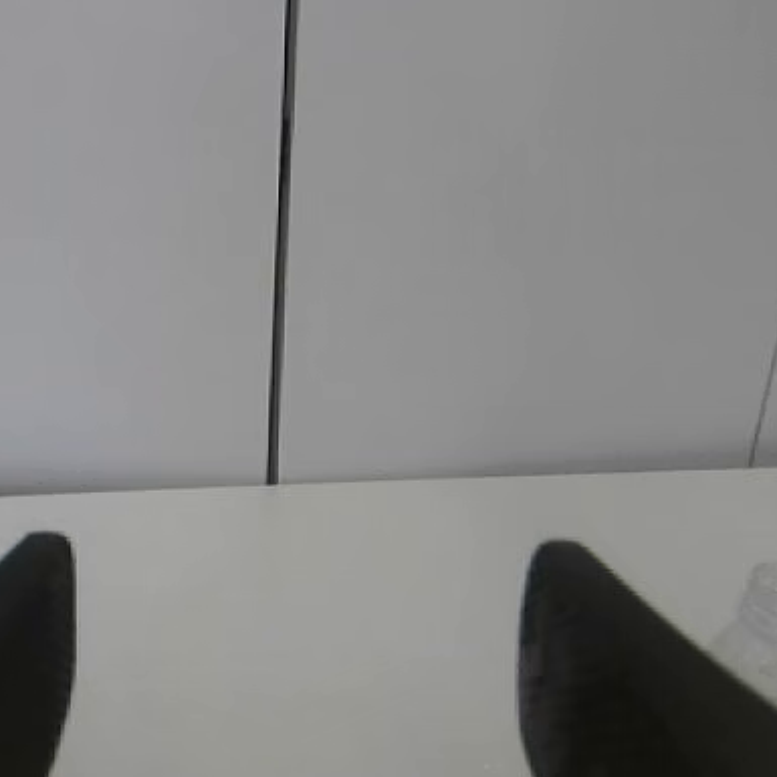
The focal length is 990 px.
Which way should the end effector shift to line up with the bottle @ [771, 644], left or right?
Right.
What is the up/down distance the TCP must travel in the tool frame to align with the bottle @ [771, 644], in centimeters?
Down: 18.6cm.
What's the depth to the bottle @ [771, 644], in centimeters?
39.0cm.
